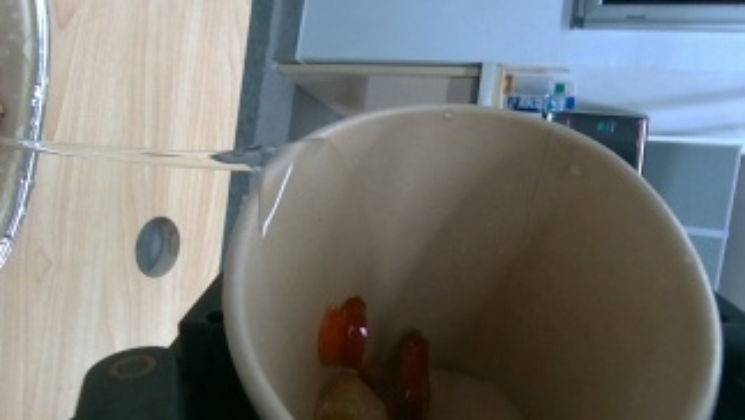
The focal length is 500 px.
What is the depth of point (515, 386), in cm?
13.3
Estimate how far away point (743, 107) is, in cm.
150.2
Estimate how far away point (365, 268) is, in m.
0.116
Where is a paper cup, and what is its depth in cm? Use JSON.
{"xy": [464, 305], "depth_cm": 13.3}
